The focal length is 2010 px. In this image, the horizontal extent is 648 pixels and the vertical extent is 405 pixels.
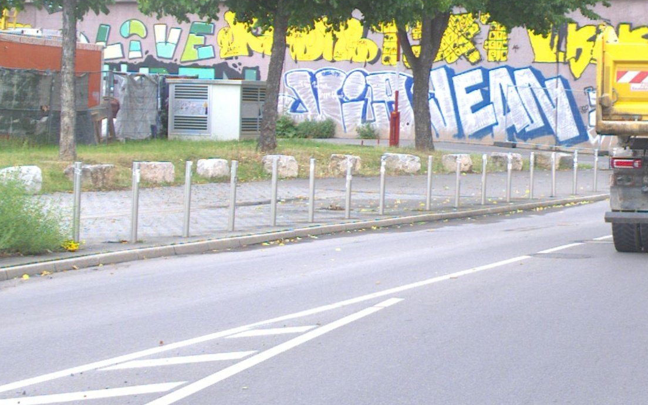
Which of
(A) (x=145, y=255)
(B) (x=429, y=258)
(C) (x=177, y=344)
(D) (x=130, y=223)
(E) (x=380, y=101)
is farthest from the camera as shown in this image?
(E) (x=380, y=101)

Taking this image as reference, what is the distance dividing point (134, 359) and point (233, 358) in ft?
2.14

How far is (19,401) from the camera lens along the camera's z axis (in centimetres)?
1091

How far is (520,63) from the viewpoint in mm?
65332

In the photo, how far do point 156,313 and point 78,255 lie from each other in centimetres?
471

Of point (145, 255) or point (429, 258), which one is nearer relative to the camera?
point (145, 255)

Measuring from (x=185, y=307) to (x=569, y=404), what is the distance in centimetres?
600

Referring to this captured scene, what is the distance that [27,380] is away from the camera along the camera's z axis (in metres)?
11.8

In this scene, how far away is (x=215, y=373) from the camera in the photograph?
1232cm

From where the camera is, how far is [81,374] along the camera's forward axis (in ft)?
39.6

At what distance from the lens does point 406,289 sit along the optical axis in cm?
1870

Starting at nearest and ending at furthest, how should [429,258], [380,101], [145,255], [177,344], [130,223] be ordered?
[177,344] < [145,255] < [429,258] < [130,223] < [380,101]

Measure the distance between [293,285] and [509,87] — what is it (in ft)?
156

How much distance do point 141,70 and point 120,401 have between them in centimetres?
4753

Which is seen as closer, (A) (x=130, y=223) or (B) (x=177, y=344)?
(B) (x=177, y=344)

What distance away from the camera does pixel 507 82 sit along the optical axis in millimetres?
65558

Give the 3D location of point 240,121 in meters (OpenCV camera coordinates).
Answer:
(-2.19, -2.11, 52.81)

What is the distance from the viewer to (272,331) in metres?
14.8

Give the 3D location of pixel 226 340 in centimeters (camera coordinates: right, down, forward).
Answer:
(-68, 96, 1411)

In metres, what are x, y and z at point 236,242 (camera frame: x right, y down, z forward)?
(-1.04, 0.46, 23.87)

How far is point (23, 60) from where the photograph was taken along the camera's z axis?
46.2m

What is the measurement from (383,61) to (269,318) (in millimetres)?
52521
